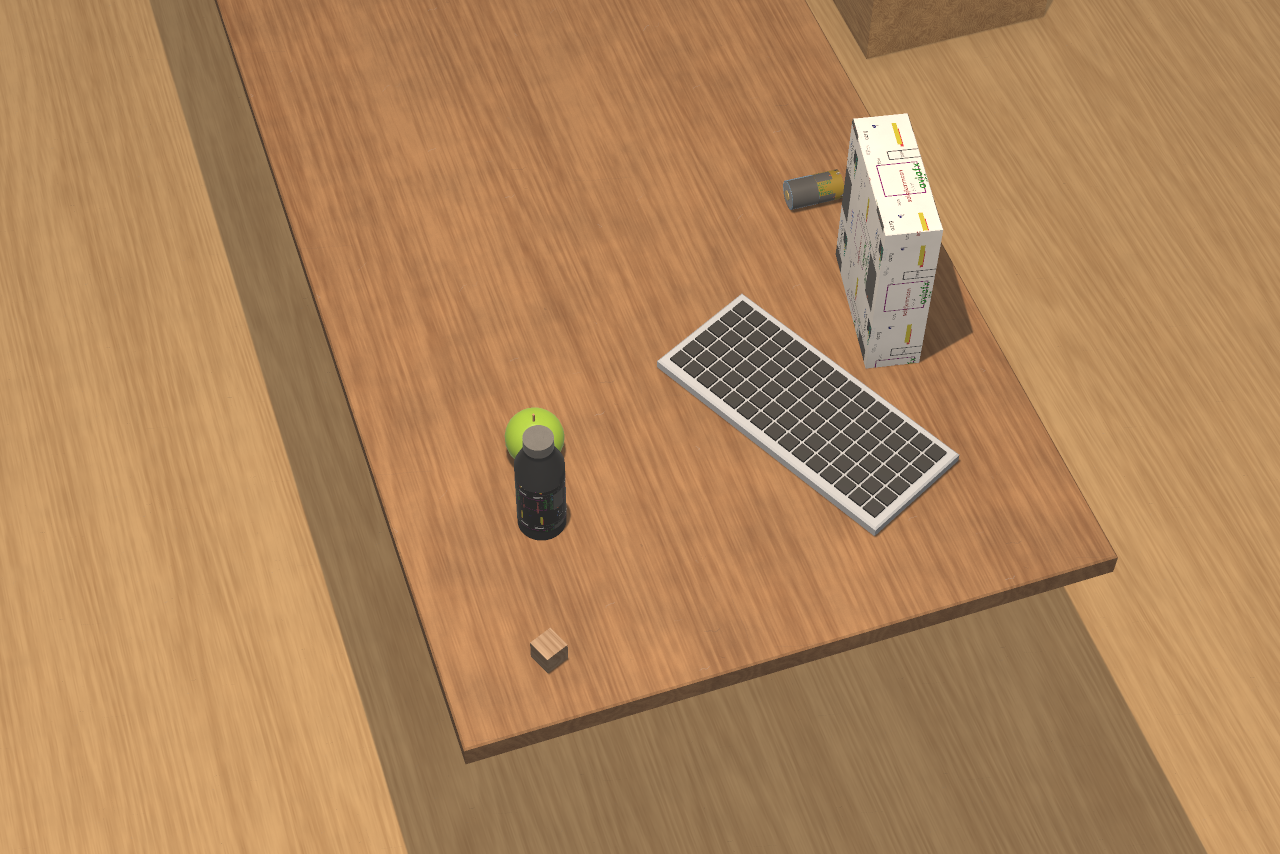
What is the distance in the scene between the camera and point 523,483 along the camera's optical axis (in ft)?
6.823

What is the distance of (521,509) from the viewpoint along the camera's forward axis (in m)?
2.121

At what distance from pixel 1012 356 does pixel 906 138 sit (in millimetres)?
1200

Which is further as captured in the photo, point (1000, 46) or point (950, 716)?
point (1000, 46)

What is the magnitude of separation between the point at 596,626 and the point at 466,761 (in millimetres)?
181

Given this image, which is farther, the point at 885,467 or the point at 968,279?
the point at 968,279

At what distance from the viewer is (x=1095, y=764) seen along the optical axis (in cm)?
292.3

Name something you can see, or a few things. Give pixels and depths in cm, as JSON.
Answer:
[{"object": "block", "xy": [549, 650], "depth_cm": 204.7}, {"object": "bottle", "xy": [540, 485], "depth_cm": 207.4}]

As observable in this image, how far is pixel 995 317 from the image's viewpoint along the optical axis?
338.2 cm

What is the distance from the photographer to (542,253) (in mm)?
2373

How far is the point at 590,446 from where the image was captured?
2219 millimetres

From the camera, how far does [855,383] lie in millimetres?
2253

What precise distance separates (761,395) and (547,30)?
1.978 ft

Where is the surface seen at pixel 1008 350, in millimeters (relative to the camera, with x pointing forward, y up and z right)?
(3344, 118, 567)

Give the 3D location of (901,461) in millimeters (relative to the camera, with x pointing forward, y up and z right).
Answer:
(2191, -35, 263)

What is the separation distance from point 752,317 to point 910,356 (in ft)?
0.561

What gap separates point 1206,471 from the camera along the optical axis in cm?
321.2
